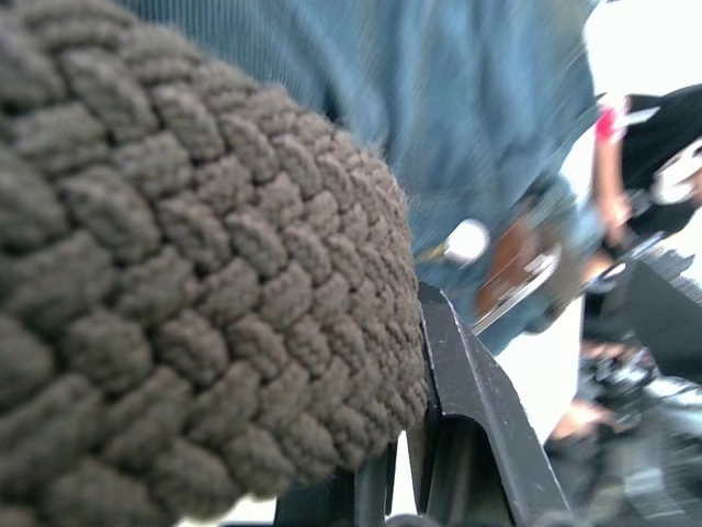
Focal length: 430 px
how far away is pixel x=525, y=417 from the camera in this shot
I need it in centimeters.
6.2 centimeters.

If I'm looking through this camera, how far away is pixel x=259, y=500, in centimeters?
5.0 centimeters.

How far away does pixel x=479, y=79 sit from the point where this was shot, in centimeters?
20.9 centimeters.

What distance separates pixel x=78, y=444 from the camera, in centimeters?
3.8 centimeters.

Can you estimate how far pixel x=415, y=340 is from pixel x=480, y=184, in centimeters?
17.0 centimeters.

